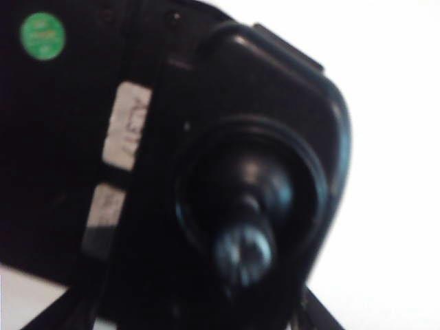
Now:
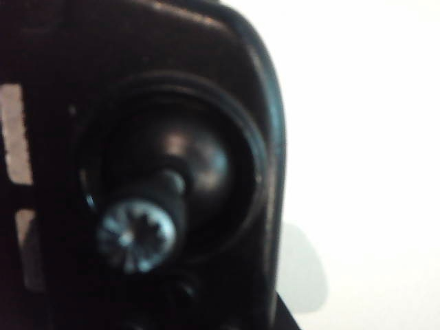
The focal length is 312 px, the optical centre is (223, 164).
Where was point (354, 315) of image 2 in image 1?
out of view
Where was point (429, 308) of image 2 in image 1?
out of view
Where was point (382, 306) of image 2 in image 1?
out of view
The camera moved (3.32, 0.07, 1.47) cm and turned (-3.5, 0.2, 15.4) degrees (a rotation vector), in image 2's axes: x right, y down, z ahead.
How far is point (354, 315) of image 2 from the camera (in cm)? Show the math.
Match in image 1: out of view, so can't triangulate
Depth by eye ≈ 11.2 cm
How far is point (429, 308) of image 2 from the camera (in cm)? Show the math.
Match in image 1: out of view, so can't triangulate
Depth by eye ≈ 11.1 cm
